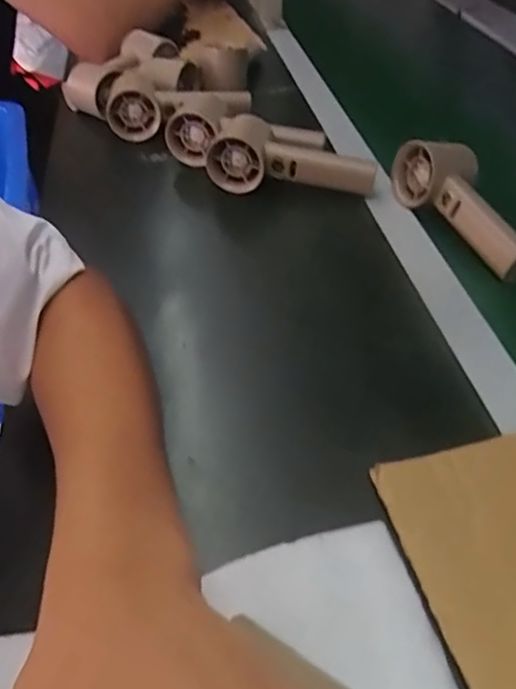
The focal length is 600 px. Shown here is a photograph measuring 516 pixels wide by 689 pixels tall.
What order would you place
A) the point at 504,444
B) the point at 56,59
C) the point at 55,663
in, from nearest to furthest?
1. the point at 55,663
2. the point at 504,444
3. the point at 56,59

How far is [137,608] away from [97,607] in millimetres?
12

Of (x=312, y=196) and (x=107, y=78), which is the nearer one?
(x=312, y=196)

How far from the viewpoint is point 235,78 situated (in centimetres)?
71.0

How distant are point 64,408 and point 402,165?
0.409 m

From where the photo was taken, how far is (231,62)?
0.710 metres

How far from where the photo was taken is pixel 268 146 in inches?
22.20

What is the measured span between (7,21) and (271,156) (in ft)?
2.526

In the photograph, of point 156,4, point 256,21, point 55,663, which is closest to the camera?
point 55,663

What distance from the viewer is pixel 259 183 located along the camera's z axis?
57.5cm

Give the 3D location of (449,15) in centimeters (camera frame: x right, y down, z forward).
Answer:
(34.3, -59.1, 106.8)

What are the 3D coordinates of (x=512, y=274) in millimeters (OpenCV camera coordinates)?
(206, -57, 484)

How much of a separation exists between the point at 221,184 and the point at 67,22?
1.285ft

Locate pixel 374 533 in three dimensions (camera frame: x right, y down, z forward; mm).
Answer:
(60, 97, 307)

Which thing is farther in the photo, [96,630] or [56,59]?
[56,59]

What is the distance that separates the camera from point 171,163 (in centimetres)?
63.3

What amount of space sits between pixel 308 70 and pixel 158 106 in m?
0.267

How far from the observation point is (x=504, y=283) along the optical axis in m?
0.490

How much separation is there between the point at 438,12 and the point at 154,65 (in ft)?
2.224

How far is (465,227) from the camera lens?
0.506 m

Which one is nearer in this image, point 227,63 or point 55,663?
point 55,663

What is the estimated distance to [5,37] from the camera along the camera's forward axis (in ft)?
3.470

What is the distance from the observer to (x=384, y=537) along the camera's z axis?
12.09 inches
